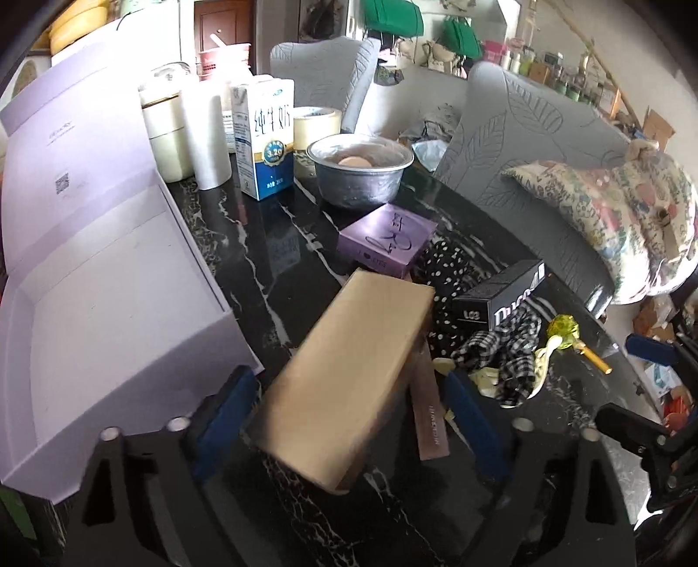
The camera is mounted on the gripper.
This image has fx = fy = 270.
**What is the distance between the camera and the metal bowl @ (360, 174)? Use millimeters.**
199 millimeters

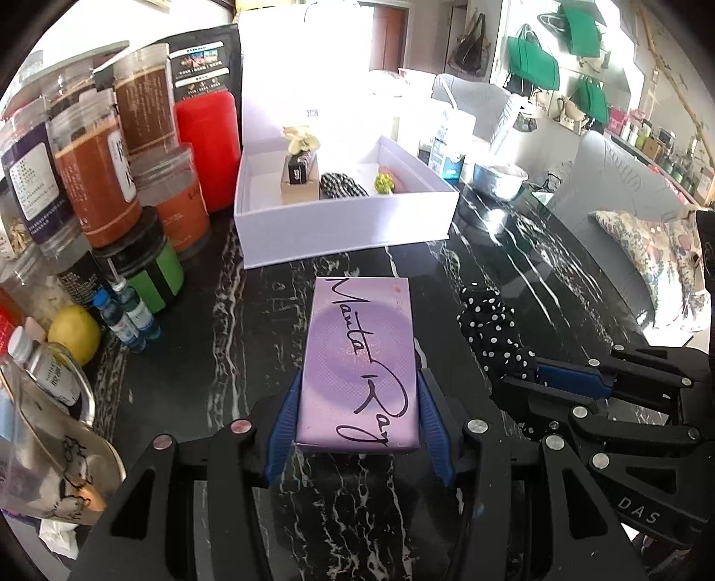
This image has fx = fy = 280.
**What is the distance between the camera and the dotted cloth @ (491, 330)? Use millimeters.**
130 millimeters

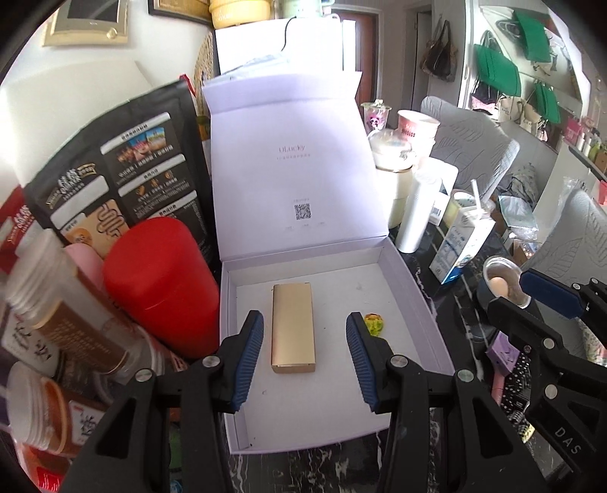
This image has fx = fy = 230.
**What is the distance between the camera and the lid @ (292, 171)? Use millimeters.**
289 millimeters

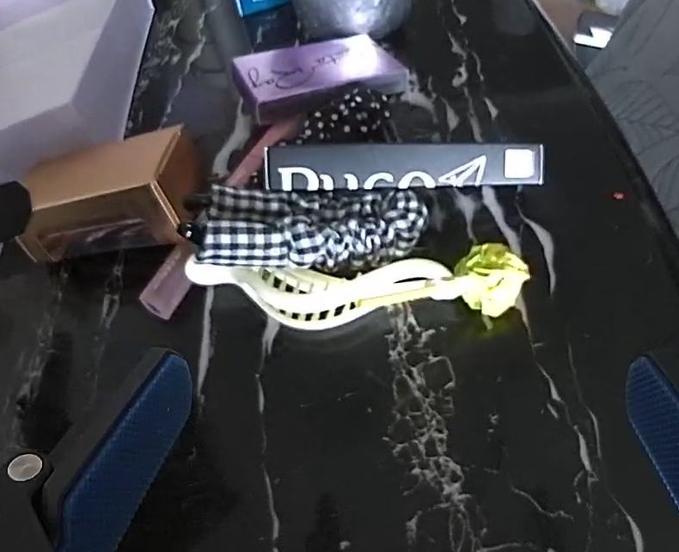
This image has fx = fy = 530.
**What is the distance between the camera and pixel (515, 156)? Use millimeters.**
213 millimeters

